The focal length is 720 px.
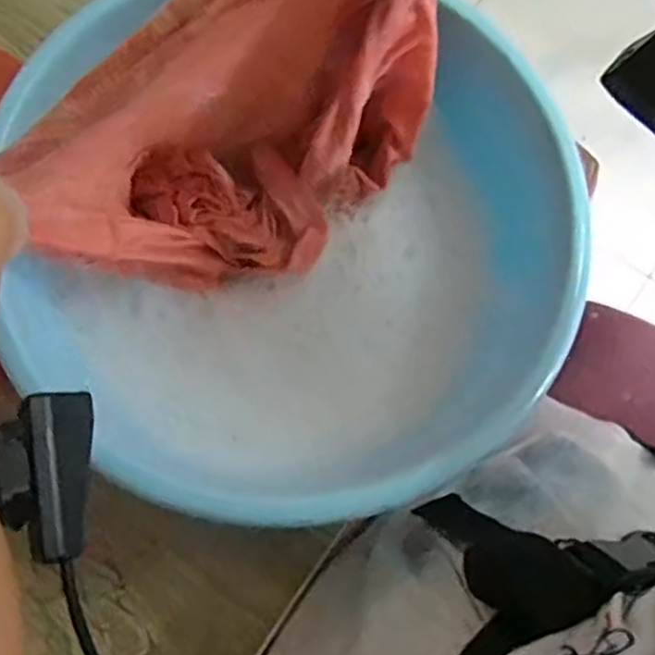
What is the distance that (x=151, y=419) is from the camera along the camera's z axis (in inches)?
18.63

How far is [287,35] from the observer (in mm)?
433

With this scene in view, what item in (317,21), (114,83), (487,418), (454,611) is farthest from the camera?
(487,418)

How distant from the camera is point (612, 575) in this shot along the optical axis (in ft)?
1.194

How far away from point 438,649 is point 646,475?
0.218m

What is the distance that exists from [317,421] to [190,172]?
196mm

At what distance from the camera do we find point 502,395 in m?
0.478

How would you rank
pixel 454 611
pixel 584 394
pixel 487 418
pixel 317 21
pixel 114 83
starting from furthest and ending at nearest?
1. pixel 584 394
2. pixel 487 418
3. pixel 317 21
4. pixel 454 611
5. pixel 114 83

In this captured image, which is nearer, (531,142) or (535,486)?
(535,486)

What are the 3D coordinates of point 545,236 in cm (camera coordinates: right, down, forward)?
(15.0, -6.3, 49.7)

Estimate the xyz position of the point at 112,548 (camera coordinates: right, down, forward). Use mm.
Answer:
(-152, 156, 509)

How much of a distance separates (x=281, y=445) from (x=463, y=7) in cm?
31.5

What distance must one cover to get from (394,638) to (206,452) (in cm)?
16.6

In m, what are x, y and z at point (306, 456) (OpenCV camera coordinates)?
(-0.014, 0.086, 0.487)

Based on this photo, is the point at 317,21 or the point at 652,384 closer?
the point at 317,21

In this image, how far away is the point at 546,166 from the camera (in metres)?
0.496

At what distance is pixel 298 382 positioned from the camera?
0.507 m

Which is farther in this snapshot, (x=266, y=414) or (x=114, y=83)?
(x=266, y=414)

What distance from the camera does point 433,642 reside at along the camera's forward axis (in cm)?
38.6

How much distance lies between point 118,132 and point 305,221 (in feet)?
0.453

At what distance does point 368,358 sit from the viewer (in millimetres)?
512

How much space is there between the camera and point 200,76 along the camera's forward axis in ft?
1.419

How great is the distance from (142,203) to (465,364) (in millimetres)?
259
